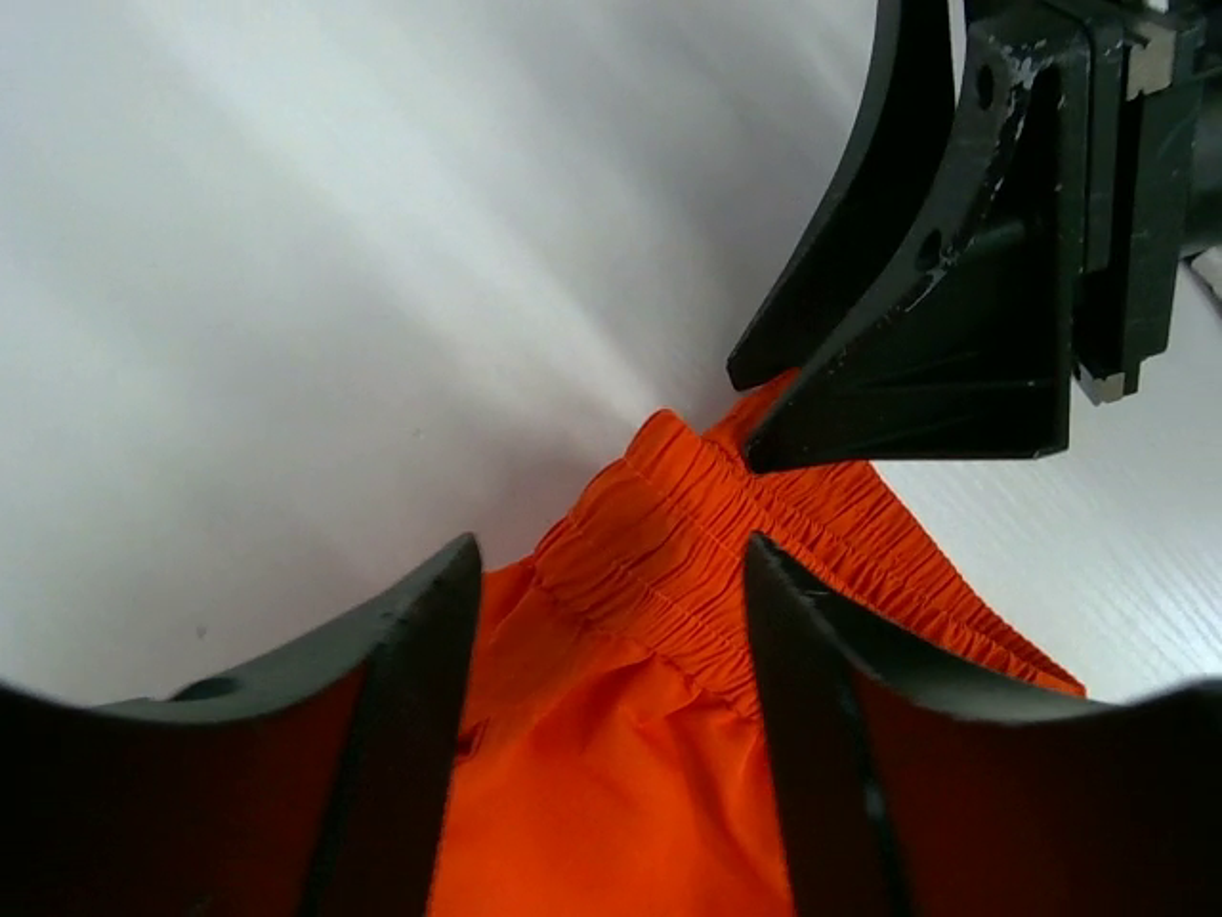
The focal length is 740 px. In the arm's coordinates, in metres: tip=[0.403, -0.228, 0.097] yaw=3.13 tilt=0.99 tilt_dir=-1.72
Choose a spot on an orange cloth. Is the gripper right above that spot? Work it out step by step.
Orange cloth: at (613, 788)
Where the gripper would land: (604, 553)
Error right in the picture ≈ 0.009 m
Error up in the picture ≈ -0.059 m
Picture right, in the arm's axes = (cos(yaw), sin(yaw)) = (cos(3.13), sin(3.13)) = (-1.000, 0.012)
Picture up, in the arm's axes = (-sin(yaw), cos(yaw)) = (-0.012, -1.000)
Move = error right * picture right + error up * picture up = 0.009 * (-1.000, 0.012) + (-0.059) * (-0.012, -1.000) = (-0.008, 0.059) m
Target = tip + move = (0.403, -0.228) + (-0.008, 0.059) = (0.395, -0.169) m
Length of the move = sqrt((-0.008)^2 + 0.059^2) = 0.060 m
Lined up (within 0.02 m)? 0.060 >= 0.02, so no
